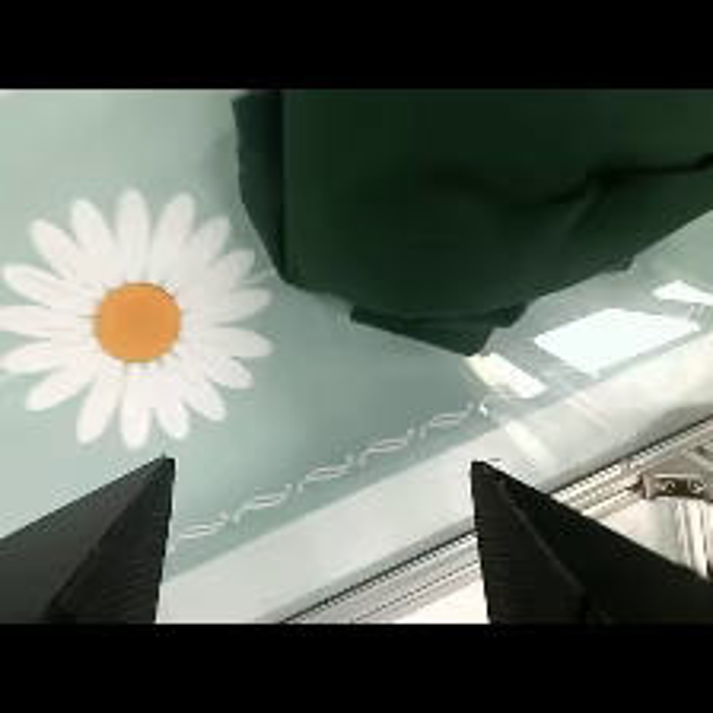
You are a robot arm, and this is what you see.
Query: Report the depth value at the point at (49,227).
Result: Approximately 31.9 centimetres.
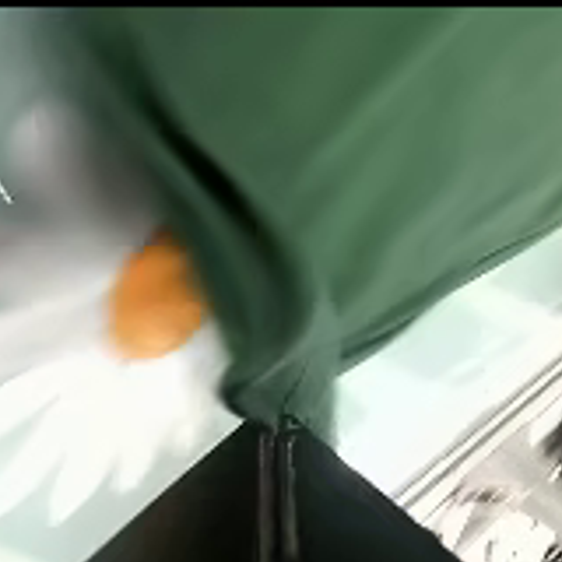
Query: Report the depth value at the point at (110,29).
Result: Approximately 13.7 centimetres.
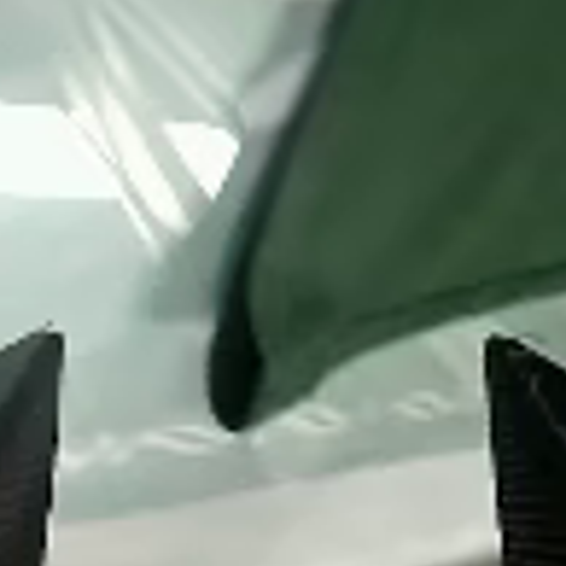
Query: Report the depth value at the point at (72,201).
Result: Approximately 20.4 centimetres.
